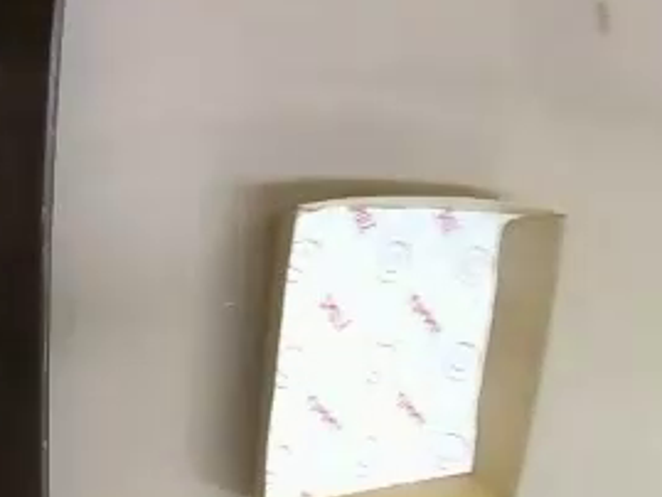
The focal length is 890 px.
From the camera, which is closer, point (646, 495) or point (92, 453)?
point (92, 453)

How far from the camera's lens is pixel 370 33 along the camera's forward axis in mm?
336

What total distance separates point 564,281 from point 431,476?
0.11m

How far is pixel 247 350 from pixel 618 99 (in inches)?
8.53

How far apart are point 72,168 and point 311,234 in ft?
0.31

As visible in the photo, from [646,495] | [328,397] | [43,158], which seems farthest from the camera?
[646,495]

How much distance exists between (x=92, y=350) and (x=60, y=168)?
0.218 feet

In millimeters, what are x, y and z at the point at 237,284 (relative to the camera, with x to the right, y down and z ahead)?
(-35, 13, 331)

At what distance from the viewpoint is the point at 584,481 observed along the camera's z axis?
461mm

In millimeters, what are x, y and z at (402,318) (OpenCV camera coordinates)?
(30, 29, 373)

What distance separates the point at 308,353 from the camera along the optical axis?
13.87 inches

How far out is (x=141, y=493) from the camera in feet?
1.08

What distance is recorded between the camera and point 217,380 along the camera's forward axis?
1.102ft

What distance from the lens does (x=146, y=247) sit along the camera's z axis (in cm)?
31.0

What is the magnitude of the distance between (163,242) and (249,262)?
1.42 inches

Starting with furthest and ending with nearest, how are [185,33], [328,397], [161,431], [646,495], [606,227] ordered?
[646,495] > [606,227] > [328,397] > [161,431] > [185,33]

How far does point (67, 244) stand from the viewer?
0.29m

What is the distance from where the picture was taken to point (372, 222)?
0.35 metres

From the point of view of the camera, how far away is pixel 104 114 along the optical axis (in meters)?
0.29

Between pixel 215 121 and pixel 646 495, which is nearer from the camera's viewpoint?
pixel 215 121

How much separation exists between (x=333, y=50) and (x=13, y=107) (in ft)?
0.40

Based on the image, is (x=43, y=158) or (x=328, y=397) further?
(x=328, y=397)

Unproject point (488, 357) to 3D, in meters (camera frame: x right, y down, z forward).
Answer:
(0.072, 0.049, 0.401)
